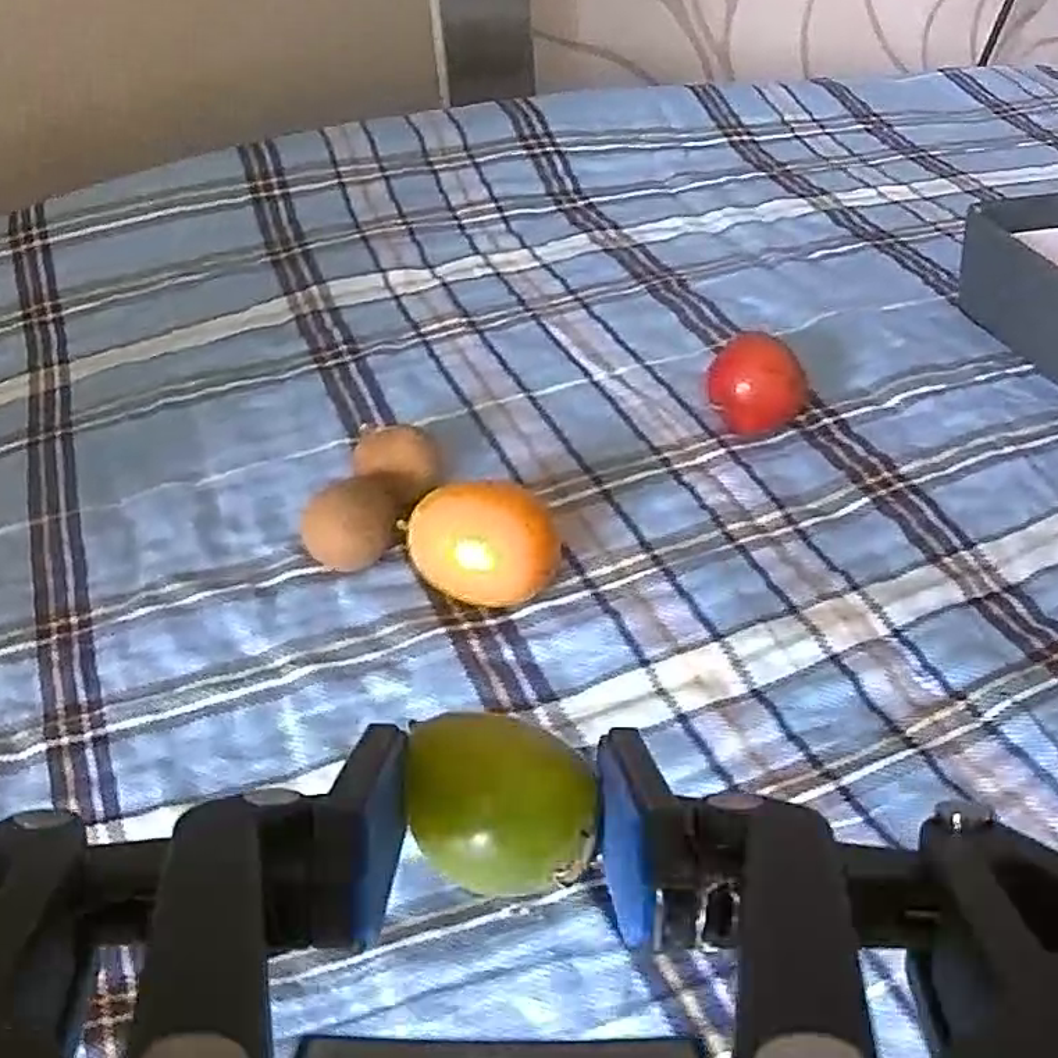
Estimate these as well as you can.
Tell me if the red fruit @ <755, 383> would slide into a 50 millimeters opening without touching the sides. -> Yep.
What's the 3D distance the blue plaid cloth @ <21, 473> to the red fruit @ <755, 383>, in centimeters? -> 24.0
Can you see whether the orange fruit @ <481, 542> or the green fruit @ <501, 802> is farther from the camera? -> orange fruit
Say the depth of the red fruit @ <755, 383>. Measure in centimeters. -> 30.1
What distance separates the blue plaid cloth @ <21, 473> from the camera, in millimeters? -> 324
